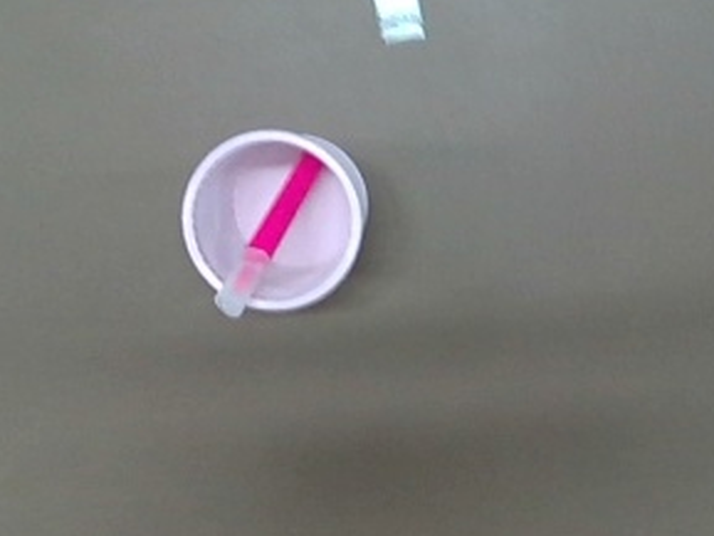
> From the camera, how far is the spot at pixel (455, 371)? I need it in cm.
Approximately 57.2 cm
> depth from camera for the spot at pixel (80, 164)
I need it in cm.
Approximately 56.8 cm
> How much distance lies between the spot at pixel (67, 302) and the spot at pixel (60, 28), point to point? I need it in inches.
Approximately 6.4 in
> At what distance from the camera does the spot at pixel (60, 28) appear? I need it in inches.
Approximately 21.8 in
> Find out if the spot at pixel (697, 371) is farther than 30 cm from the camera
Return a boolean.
True
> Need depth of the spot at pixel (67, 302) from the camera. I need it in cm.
Approximately 58.5 cm
